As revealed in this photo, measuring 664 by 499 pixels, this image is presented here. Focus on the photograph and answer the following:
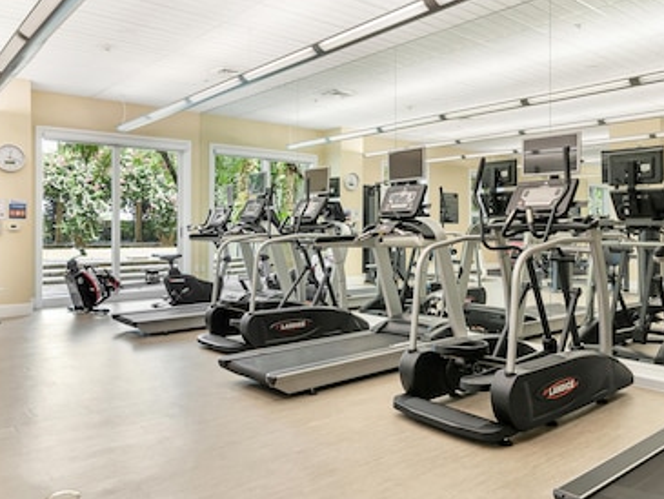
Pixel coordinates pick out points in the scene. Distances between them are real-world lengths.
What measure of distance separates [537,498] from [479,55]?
226 inches

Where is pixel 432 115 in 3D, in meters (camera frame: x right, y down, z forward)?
(1.62, -2.17, 8.75)

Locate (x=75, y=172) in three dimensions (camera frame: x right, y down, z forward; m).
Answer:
(-4.31, -1.32, 9.31)

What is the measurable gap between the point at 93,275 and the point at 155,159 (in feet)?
9.12

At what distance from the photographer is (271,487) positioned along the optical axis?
8.81 ft

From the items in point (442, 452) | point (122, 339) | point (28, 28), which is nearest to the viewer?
point (442, 452)

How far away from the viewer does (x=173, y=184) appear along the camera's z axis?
33.3 feet

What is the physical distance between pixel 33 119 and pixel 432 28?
636 cm

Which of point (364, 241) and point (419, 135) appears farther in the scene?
point (419, 135)

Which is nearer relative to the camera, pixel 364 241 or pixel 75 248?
pixel 364 241

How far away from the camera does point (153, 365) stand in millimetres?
5031

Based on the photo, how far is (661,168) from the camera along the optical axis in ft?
16.0

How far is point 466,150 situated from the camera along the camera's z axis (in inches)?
369

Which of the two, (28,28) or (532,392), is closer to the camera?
(532,392)

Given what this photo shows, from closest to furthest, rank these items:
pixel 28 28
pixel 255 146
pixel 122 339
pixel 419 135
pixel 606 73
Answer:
pixel 28 28 < pixel 122 339 < pixel 606 73 < pixel 419 135 < pixel 255 146

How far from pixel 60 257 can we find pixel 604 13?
28.0ft

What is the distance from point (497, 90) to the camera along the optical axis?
27.2ft

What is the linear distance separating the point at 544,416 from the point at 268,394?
1923 millimetres

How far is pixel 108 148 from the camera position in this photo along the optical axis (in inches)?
378

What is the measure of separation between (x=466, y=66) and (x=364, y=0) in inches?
100

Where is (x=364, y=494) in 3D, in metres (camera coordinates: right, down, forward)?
(0.15, 1.12, 2.59)

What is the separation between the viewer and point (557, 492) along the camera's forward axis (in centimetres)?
223

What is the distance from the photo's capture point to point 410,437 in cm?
325
